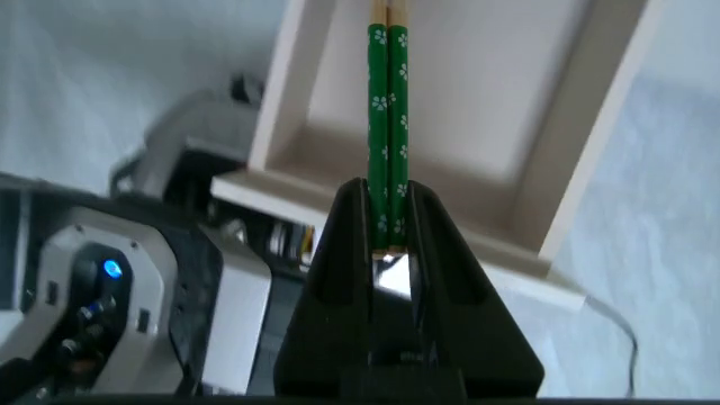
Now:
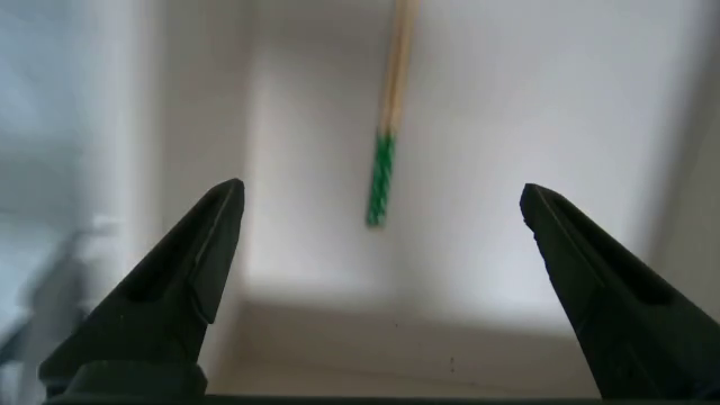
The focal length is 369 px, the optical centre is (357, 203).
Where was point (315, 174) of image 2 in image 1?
[357, 50]
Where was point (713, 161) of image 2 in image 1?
[573, 72]
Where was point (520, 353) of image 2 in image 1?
[456, 184]
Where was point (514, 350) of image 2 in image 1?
[453, 181]
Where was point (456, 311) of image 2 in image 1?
[423, 149]
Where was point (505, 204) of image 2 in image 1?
[461, 86]
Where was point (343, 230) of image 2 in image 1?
[367, 86]
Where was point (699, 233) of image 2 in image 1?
[559, 111]
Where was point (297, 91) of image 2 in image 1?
out of view
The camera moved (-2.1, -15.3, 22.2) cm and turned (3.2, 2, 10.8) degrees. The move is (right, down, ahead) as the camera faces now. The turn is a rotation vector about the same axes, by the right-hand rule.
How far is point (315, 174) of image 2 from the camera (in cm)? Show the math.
Same point in image 1: (357, 50)
Lens distortion: small
Without the rotation = (357, 50) rotated by (-3.2, -2, -10.8) degrees = (318, 77)
Shift in y = 77 - 174 = -97 px
Pixels from centre = 77 - 203 = -126 px
Depth = (focal length · move down - pixels from centre · move ahead) / shift = (369 · (-15.3) - (-126) · 22.2) / (-97) = (-5645.7 - (-2797.2)) / (-97) = -2848.5 / (-97) = 29.4 cm
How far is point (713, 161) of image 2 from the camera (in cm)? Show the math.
Same point in image 1: (573, 72)
Lens distortion: small
Without the rotation = (573, 72) rotated by (-3.2, -2, -10.8) degrees = (527, 62)
Shift in x = 527 - 713 = -186 px
Pixels from centre = 527 - 357 = 170 px
Depth = (focal length · move right - pixels from centre · move ahead) / shift = (369 · (-2.1) - 170 · 22.2) / (-186) = (-774.9 - 3774) / (-186) = -4548.9 / (-186) = 24.5 cm
